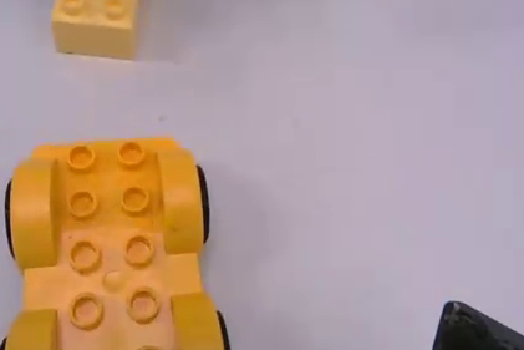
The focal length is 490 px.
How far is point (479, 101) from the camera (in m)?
0.216
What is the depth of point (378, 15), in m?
0.235
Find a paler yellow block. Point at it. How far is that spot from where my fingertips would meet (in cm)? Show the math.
Where the fingertips would meet: pixel (199, 333), depth ≈ 9.5 cm
Paler yellow block: pixel (96, 10), depth ≈ 19.4 cm
Ahead = object depth − fingertip depth = 19.4 − 9.5 = 9.9 cm
Right of the fingertips ≈ -4.0 cm
Down from the fingertips ≈ -9.2 cm
Straight-line distance = √(ahead² + right² + down²) = √(9.9² + (-4.0)² + (-9.2)²) = 14.1 cm
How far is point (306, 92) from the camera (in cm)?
20.8
